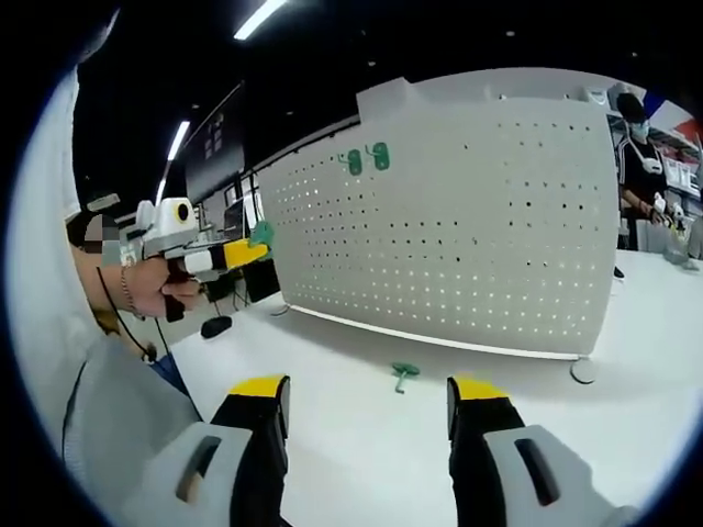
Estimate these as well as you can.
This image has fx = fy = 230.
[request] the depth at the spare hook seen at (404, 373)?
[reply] 12.2 inches
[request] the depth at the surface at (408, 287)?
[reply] 15.0 inches
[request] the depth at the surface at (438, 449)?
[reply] 7.4 inches
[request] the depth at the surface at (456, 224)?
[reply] 12.0 inches
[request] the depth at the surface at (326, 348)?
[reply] 16.4 inches
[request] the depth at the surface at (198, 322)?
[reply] 95.1 inches
